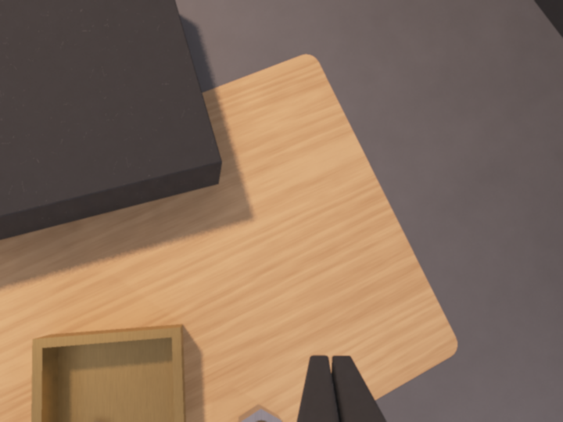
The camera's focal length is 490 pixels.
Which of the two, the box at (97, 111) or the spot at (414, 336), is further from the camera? the spot at (414, 336)
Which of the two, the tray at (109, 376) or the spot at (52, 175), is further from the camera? the tray at (109, 376)
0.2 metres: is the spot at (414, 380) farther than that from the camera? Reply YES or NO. YES
